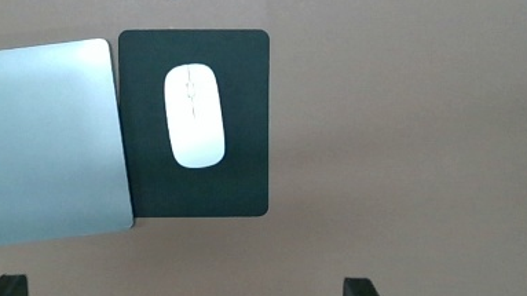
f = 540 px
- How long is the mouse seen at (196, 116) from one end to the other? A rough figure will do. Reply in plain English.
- 112 millimetres or so.
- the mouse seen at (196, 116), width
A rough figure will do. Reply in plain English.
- roughly 58 millimetres
